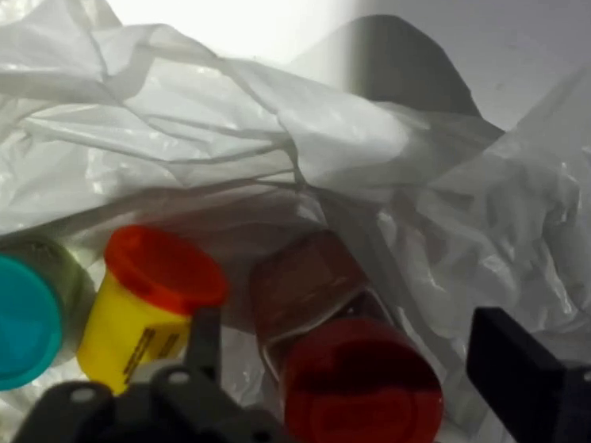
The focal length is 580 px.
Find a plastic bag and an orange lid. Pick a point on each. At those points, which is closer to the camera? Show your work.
Plastic bag: pixel (74, 127), depth ≈ 17.7 cm
Orange lid: pixel (162, 268), depth ≈ 22.0 cm
Comparison: 17.7 < 22.0
Closer: plastic bag
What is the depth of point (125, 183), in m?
0.195
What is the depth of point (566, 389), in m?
0.115
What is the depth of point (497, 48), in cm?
23.4
